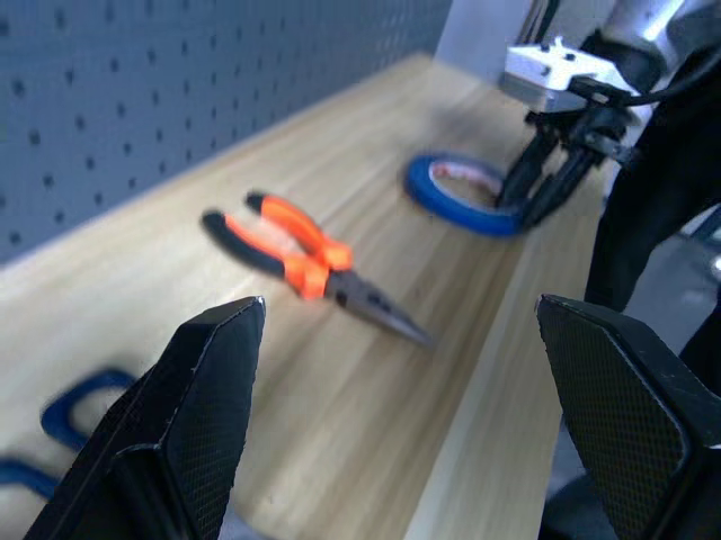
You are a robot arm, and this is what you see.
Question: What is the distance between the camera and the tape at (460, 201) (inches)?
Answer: approximately 13.7 inches

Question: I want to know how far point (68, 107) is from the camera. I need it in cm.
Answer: approximately 21.5 centimetres

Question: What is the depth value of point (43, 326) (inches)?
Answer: approximately 8.2 inches

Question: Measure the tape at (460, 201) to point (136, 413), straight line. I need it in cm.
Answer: approximately 31.4 centimetres

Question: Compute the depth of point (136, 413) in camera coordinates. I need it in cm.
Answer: approximately 6.3 centimetres

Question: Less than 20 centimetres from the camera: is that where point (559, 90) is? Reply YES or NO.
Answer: NO

